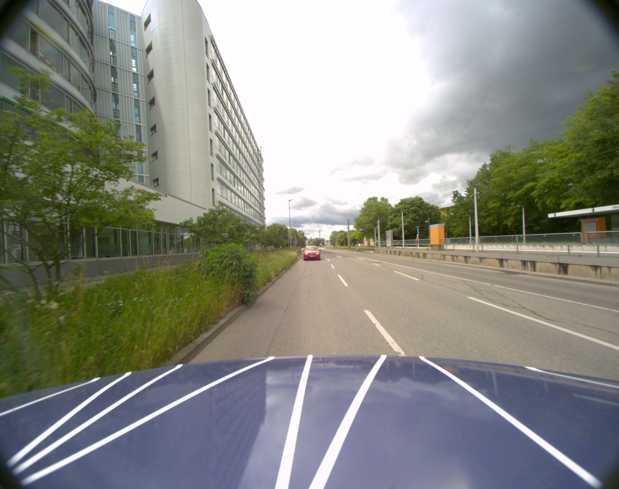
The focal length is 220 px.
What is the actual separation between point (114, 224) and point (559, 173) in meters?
36.8

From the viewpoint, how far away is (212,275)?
15.9 feet

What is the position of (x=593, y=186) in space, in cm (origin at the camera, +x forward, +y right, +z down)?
(1656, 2154, -461)

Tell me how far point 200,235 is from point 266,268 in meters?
4.27

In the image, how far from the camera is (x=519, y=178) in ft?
96.1

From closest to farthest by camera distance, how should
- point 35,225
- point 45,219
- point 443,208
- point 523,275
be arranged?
point 35,225 → point 45,219 → point 523,275 → point 443,208

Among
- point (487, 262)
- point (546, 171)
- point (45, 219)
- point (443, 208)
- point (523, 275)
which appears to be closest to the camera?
point (45, 219)

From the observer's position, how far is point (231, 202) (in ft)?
119

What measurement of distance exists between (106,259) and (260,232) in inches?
434

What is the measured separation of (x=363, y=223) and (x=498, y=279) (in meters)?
66.0

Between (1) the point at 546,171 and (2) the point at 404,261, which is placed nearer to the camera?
(2) the point at 404,261

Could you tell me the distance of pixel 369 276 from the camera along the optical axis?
10970 millimetres

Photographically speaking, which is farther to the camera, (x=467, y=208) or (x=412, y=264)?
(x=467, y=208)

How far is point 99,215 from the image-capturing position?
4.10 metres

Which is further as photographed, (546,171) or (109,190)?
(546,171)

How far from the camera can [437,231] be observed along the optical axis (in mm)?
16478

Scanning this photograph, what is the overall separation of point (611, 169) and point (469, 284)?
19.8 m

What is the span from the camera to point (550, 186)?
25383 mm

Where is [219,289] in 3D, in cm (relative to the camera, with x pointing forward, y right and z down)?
(476, -200, 93)

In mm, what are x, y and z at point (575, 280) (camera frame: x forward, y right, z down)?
(7869, 9591, 1215)

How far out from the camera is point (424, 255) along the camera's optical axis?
18.5 metres

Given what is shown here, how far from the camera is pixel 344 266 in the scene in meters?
16.0

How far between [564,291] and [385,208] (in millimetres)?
66647
